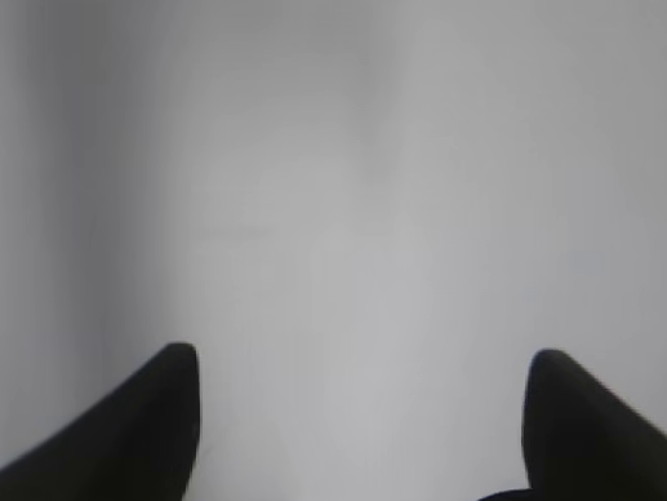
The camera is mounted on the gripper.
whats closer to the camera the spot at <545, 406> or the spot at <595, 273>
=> The spot at <545, 406>
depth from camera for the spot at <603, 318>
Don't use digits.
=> Thirty-four centimetres
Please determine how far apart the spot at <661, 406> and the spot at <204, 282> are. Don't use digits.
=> Twenty-five centimetres
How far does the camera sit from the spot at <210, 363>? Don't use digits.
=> Thirty-three centimetres
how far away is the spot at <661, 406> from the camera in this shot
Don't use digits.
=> Thirty-five centimetres
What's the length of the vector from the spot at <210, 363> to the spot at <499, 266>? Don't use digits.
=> Fifteen centimetres
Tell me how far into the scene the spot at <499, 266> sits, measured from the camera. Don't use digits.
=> Thirty-three centimetres
